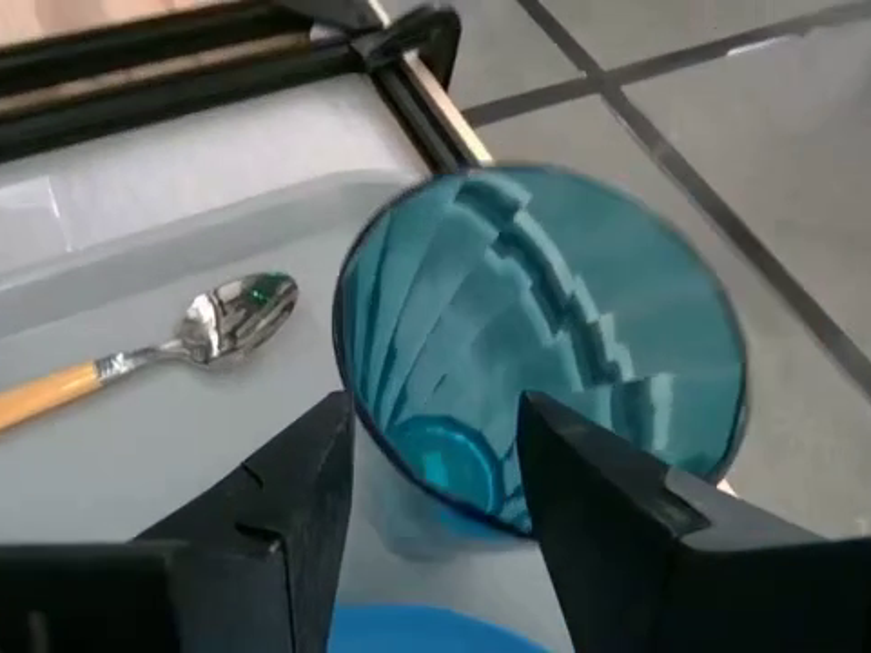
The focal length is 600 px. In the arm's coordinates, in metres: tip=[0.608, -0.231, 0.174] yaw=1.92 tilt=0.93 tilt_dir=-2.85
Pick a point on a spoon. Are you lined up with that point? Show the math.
Spoon: pixel (238, 314)
Spot straight below the gripper: (388, 577)
Offset right in the picture ≈ -0.073 m
Offset up in the picture ≈ 0.109 m
Picture right, in the arm's axes = (cos(yaw), sin(yaw)) = (cos(1.92), sin(1.92)) = (-0.342, 0.940)
Picture up, in the arm's axes = (-sin(yaw), cos(yaw)) = (-0.940, -0.342)
Move = offset right * picture right + offset up * picture up = -0.073 * (-0.342, 0.940) + 0.109 * (-0.940, -0.342) = (-0.077, -0.106) m
New position = tip + move = (0.608, -0.231) + (-0.077, -0.106) = (0.531, -0.337) m
Length of the move = sqrt((-0.077)^2 + (-0.106)^2) = 0.131 m
Lined up (within 0.02 m)? 0.131 >= 0.02, so no
